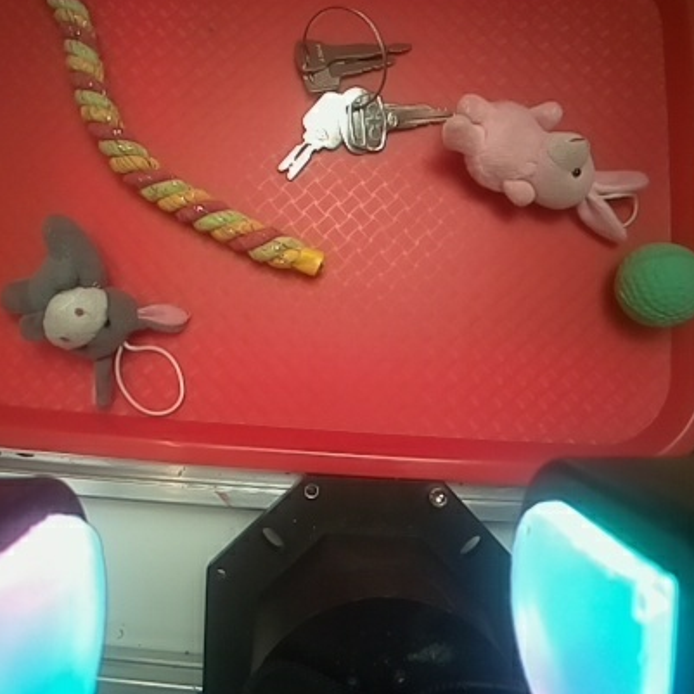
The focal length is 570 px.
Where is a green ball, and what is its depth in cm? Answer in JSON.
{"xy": [661, 284], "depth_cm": 26.4}
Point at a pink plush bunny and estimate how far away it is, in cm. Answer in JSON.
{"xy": [526, 163], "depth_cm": 27.1}
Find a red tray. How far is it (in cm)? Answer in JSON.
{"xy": [457, 379], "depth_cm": 28.7}
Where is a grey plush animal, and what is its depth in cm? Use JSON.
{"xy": [77, 303], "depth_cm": 25.7}
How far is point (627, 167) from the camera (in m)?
0.294
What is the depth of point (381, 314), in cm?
29.1
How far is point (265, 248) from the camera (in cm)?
28.1
